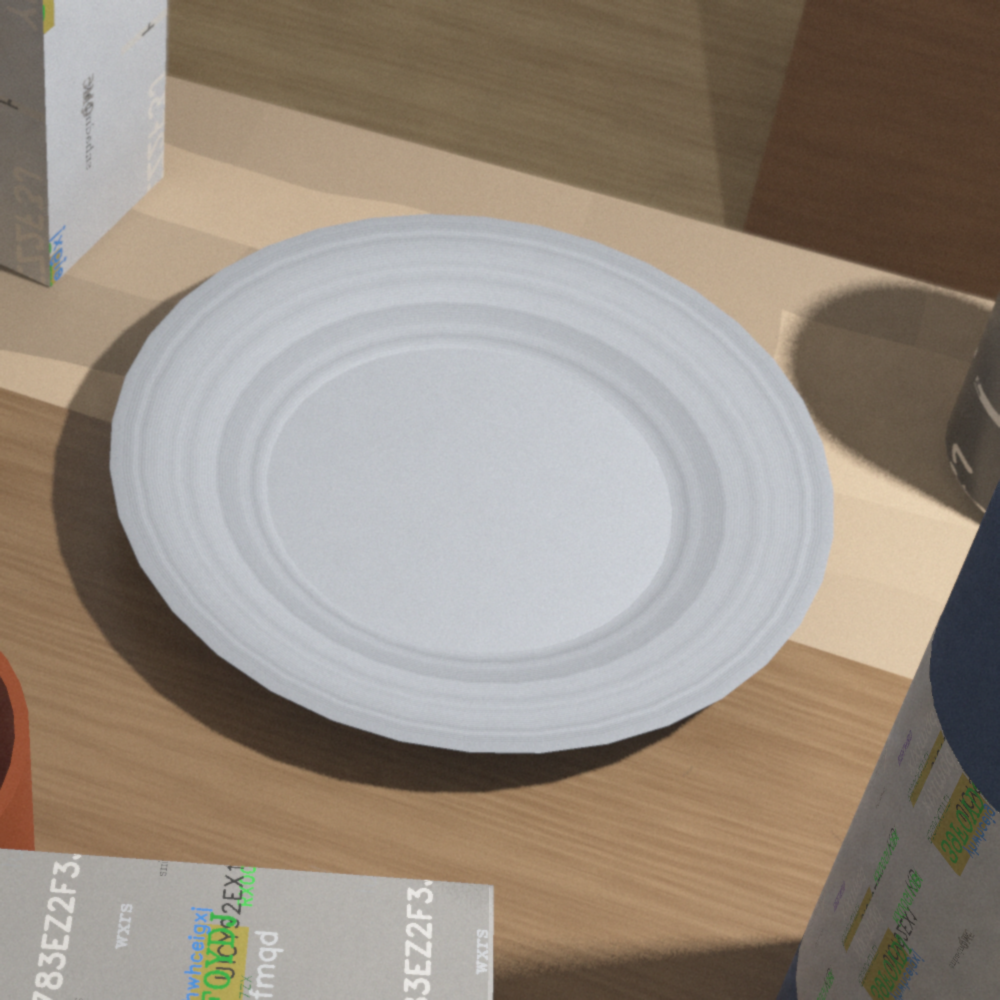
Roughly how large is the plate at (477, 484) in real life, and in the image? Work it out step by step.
Actual size: about 20.5 cm
Edge pixels: (112, 423), (831, 543)
Size in pixels = sqrt((831 - 112)^2 + (543 - 423)^2) = 729 px
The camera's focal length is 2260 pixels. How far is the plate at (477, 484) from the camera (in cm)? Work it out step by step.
Depth = focal length * actual size / size in pixels = 2260 * 20.5 / 729 = 63.6 cm
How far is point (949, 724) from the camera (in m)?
0.423
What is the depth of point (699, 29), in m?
2.182
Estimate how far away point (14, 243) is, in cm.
69.2
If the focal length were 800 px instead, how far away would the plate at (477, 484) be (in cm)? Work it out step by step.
Depth = focal length * actual size / size in pixels = 800 * 20.5 / 729 = 22.5 cm
